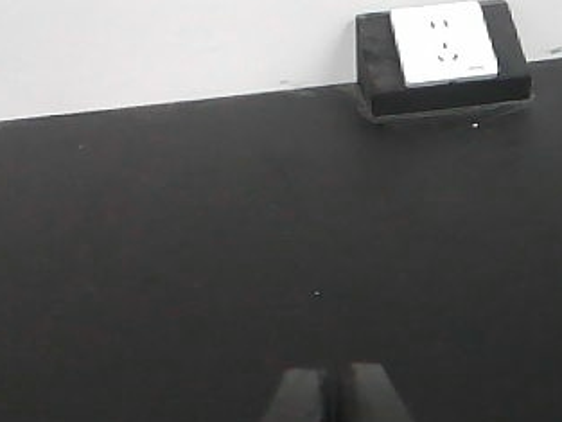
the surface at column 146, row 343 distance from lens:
21 inches
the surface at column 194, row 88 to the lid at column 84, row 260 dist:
no lid visible
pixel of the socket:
column 442, row 49
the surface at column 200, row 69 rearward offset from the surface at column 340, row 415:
29 inches
